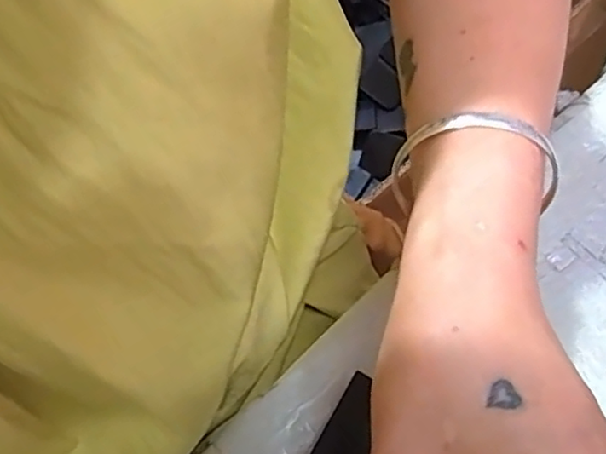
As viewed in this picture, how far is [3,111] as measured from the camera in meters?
0.14

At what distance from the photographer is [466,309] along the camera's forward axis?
161 millimetres

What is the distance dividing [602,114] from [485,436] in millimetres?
220

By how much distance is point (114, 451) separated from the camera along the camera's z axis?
22.4 centimetres

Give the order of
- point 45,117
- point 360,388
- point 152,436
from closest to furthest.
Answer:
1. point 45,117
2. point 152,436
3. point 360,388

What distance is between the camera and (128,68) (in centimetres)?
14.4

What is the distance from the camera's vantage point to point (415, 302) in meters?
0.17

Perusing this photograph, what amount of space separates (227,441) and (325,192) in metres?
0.12

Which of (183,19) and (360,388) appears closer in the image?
(183,19)

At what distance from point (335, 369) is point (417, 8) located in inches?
5.71

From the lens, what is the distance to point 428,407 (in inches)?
6.10

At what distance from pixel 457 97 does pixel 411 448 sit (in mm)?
121

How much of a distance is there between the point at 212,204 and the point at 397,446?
0.273 ft

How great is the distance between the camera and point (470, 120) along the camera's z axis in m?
0.20

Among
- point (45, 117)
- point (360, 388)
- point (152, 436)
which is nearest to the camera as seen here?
point (45, 117)

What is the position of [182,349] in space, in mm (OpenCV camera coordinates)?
(-36, 38, 198)

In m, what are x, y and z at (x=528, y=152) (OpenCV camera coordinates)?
(0.071, -0.023, 0.197)

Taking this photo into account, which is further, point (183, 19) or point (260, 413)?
point (260, 413)

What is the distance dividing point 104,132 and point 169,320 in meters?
0.06

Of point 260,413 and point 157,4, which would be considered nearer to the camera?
point 157,4

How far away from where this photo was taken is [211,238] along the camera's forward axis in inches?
7.31

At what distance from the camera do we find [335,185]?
309 mm

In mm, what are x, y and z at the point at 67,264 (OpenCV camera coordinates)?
(-54, 10, 159)
